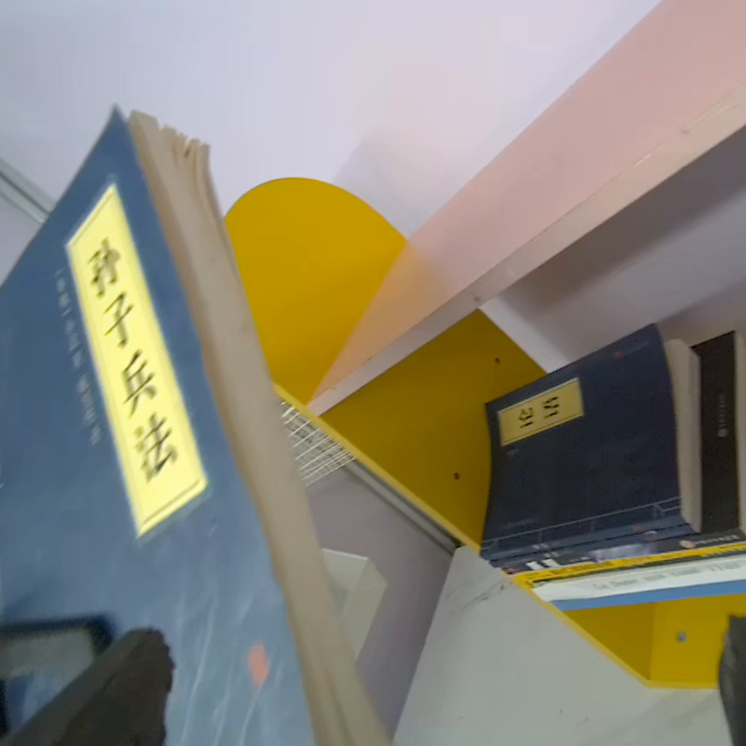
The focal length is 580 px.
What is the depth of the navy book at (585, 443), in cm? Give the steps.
Actual size ~ 12.9 cm
Endpoints: (573, 363), (601, 544)
Size in the image = sqrt((601 - 573)**2 + (544 - 363)**2) = 183 px
Distance from the camera = focal length * actual size / size in the image = 580 * 12.9 / 183 = 40.9 cm
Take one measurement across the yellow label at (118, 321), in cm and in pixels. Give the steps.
Actual size ~ 9.4 cm
Endpoints: (88, 215), (174, 512)
Size in the image = sqrt((174 - 88)**2 + (512 - 215)**2) = 309 px
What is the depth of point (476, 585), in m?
0.845
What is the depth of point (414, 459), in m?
0.466
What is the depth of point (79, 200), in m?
0.187
